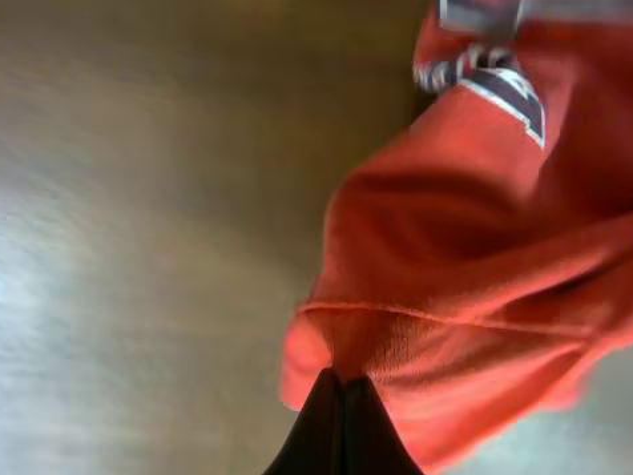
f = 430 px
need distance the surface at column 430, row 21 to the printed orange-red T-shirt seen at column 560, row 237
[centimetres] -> About 9.2 centimetres.
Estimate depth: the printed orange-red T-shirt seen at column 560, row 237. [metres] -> Approximately 0.157 metres.
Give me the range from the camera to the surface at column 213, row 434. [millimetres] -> 216 millimetres from the camera.
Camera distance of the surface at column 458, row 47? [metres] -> 0.135 metres or so.
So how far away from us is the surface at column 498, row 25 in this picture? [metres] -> 0.133 metres or so.
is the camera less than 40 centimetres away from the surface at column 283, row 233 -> yes
